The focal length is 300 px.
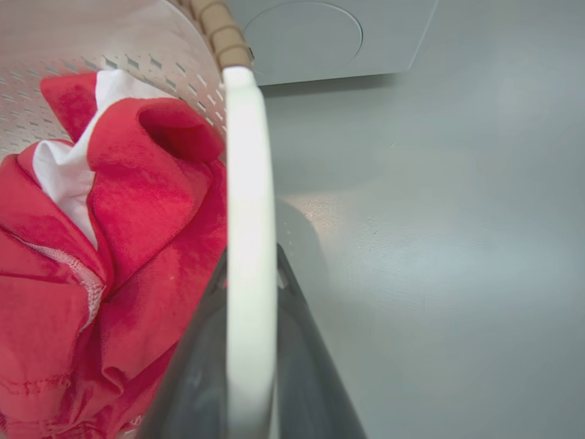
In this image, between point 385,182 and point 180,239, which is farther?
point 385,182

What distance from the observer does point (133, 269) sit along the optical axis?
0.523 ft

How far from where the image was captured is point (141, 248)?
0.530ft

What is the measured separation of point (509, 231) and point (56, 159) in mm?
286

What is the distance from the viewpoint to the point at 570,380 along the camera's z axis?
19.5 cm

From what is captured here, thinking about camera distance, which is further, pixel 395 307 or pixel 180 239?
pixel 395 307

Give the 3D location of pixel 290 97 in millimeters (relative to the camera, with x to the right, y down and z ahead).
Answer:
(-3, -100, 256)

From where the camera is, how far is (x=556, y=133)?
22.5 cm

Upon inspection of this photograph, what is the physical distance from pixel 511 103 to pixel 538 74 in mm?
29

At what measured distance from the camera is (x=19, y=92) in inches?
7.35

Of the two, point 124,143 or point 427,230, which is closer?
point 124,143

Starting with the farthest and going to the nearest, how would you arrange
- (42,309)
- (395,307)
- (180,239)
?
(395,307) → (180,239) → (42,309)

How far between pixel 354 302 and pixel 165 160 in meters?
0.158

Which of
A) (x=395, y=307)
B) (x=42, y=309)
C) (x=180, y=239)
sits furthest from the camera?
(x=395, y=307)

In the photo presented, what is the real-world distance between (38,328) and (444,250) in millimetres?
245

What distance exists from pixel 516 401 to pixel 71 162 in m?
0.305

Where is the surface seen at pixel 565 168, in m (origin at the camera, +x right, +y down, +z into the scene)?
(0.186, -0.034, 0.221)

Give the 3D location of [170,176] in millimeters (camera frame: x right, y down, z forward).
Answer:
(-64, -22, 154)

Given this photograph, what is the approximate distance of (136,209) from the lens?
0.161 m

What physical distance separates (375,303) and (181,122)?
173mm

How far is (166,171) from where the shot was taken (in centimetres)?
15.3

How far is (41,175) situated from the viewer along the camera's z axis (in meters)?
0.152

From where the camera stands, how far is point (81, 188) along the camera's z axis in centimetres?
15.9
